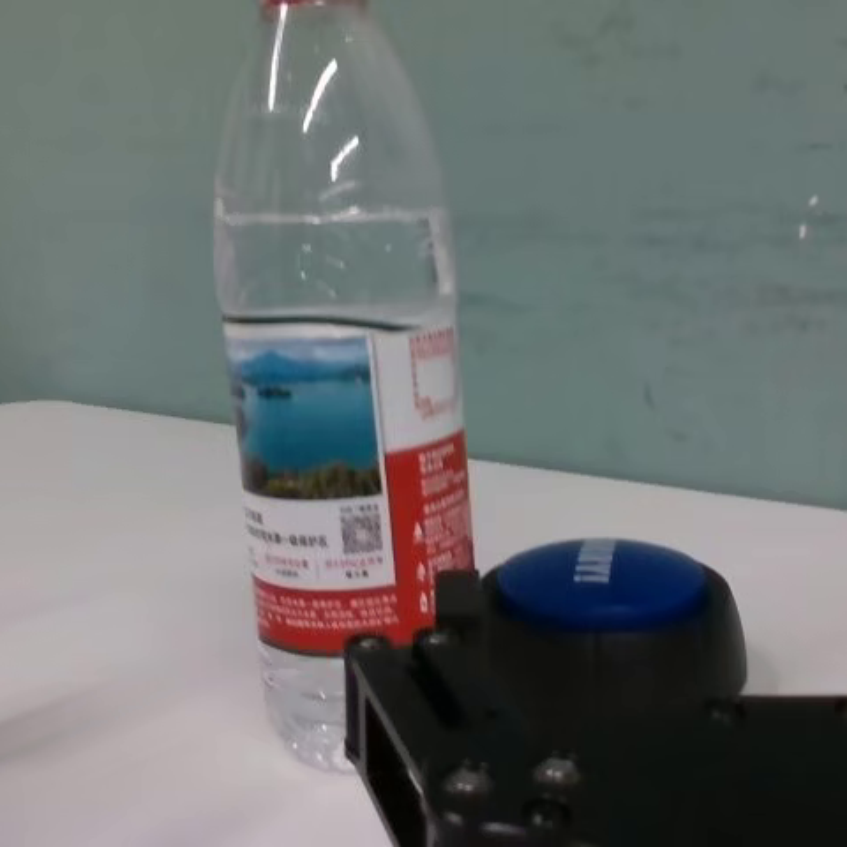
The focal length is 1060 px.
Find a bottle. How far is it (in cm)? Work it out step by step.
Location: (334, 265)
Endpoints: (232, 392), (457, 366)
Apparent size = sqrt((457 - 232)^2 + (392 - 366)^2) = 226 px
True size: about 5.9 cm
Distance = focal length * true size / apparent size = 1060 * 5.9 / 226 = 27.7 cm
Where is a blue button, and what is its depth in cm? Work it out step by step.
Location: (597, 583)
Endpoints: (498, 585), (706, 585)
Apparent size = 706 - 498 = 208 px
True size: about 6.2 cm
Distance = focal length * true size / apparent size = 1060 * 6.2 / 208 = 31.6 cm
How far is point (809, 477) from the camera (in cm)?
50.8
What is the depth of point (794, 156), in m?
0.48
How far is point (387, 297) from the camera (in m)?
0.27
